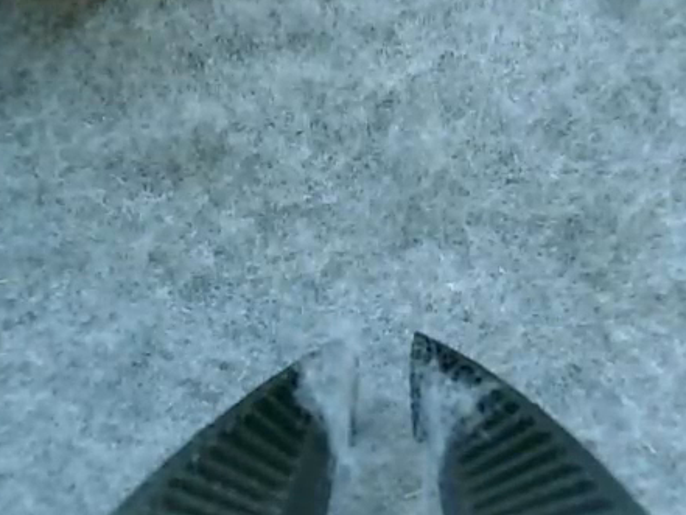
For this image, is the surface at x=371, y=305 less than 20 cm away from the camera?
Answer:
Yep.
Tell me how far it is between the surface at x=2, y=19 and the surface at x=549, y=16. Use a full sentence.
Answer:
The surface at x=549, y=16 lies at a distance from the surface at x=2, y=19 of about 11.2 cm.
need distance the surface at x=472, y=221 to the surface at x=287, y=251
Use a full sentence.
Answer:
Measured point to point, the surface at x=472, y=221 and the surface at x=287, y=251 are 3.6 cm apart.
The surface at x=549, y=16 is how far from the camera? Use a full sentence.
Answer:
The estimated depth of the surface at x=549, y=16 from the camera is 13.0 cm.
